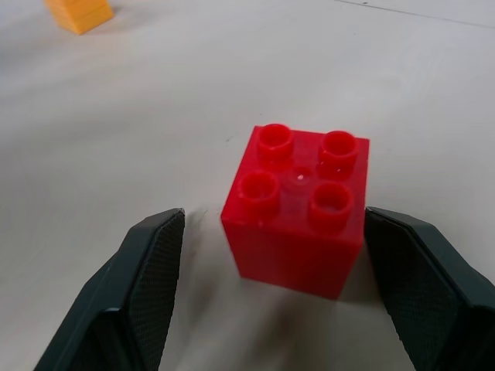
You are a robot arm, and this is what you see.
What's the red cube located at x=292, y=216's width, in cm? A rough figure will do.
~3 centimeters
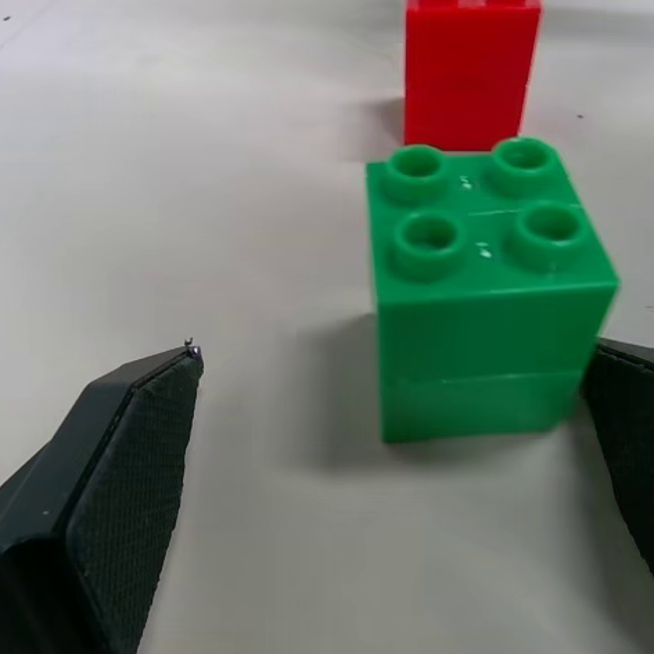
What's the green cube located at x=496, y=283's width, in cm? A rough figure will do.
~3 centimeters
